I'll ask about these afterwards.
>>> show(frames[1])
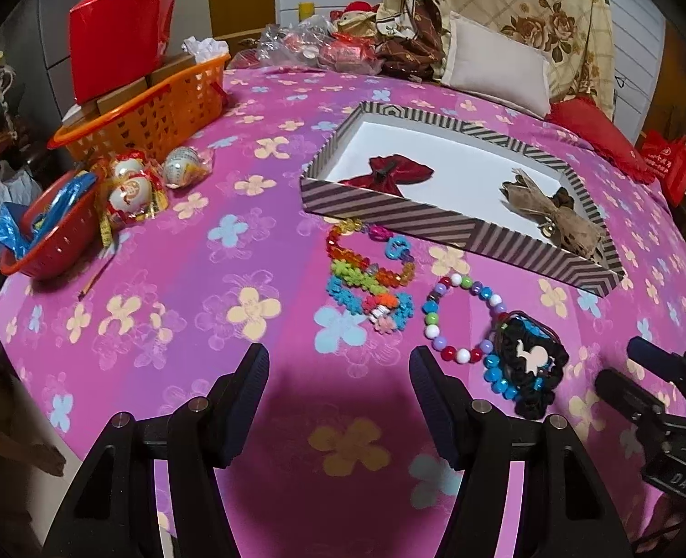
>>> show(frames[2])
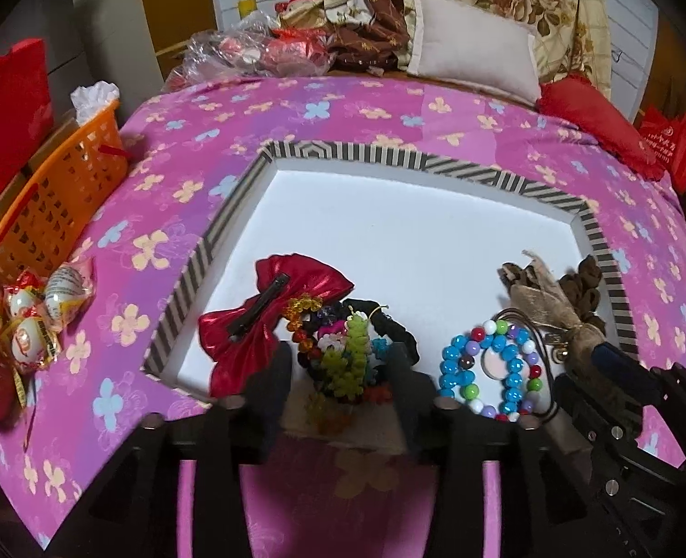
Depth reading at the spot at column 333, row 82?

approximately 0.457 meters

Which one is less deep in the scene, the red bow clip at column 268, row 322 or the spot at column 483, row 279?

the red bow clip at column 268, row 322

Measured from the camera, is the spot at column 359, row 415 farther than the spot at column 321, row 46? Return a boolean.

false

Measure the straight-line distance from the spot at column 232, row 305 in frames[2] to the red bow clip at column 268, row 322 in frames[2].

approximately 0.041 meters

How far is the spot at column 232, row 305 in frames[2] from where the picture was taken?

approximately 0.187 meters

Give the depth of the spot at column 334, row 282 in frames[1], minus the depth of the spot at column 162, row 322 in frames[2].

0.052 meters

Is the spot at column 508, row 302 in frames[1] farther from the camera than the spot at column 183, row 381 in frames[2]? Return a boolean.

true

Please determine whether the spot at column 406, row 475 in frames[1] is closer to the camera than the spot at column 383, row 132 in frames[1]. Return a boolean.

true

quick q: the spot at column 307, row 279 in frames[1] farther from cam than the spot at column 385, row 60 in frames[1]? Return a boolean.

false

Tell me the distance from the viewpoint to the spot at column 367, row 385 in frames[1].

approximately 0.161 meters

